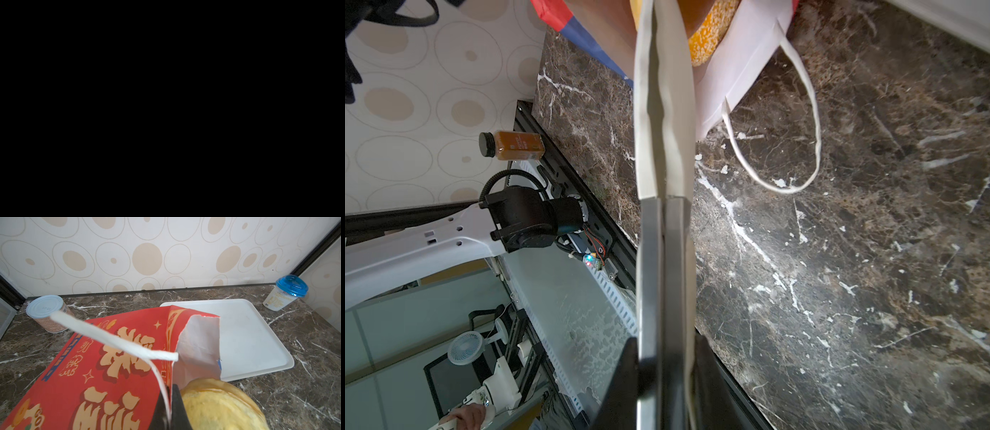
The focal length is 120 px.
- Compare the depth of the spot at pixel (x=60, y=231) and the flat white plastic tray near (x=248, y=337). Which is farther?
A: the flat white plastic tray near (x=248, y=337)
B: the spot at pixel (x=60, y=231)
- A
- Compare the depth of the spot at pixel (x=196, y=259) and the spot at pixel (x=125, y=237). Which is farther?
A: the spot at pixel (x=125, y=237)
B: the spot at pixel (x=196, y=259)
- B
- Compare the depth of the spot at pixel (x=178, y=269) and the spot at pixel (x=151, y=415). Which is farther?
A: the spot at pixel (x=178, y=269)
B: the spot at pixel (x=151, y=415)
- A
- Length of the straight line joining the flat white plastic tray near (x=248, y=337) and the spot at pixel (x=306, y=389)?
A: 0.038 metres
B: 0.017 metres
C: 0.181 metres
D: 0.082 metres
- C
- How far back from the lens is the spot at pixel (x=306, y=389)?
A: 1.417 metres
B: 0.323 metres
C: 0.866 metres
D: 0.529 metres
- B
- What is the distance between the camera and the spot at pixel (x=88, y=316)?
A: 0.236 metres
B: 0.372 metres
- B
